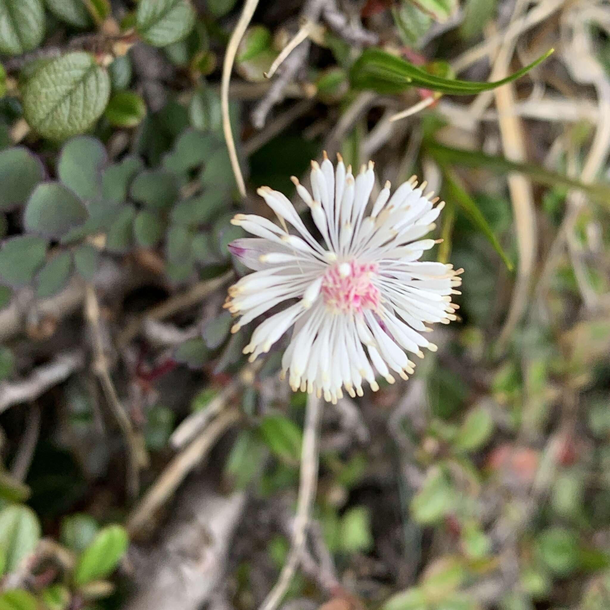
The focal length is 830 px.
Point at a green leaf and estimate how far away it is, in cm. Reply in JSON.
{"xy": [412, 75], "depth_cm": 5.7}
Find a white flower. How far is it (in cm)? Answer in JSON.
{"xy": [343, 282], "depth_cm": 5.4}
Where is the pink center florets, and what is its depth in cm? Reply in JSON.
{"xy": [351, 287], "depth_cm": 5.4}
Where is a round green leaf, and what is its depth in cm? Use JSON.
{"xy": [66, 96], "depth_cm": 5.3}
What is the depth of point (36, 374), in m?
0.067
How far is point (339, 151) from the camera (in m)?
0.071
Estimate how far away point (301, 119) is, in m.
0.073
